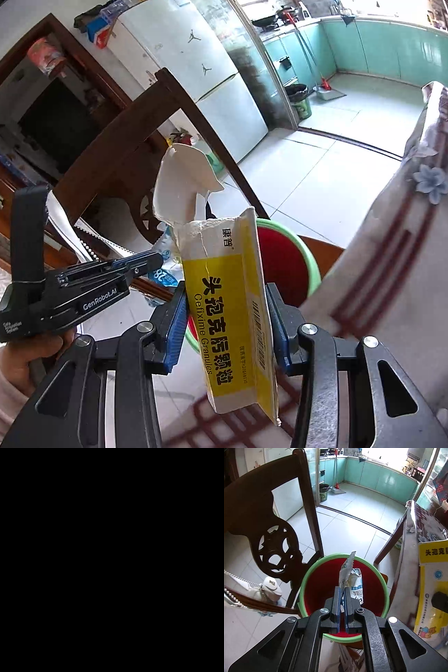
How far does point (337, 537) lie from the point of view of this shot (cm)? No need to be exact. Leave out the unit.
122
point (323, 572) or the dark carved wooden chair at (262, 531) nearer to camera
dark carved wooden chair at (262, 531)
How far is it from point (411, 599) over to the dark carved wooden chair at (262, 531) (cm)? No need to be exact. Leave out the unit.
39
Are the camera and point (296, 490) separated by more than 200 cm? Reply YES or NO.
NO
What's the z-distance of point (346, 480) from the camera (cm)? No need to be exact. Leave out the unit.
213
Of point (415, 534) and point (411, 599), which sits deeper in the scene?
point (415, 534)
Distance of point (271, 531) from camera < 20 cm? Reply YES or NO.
NO
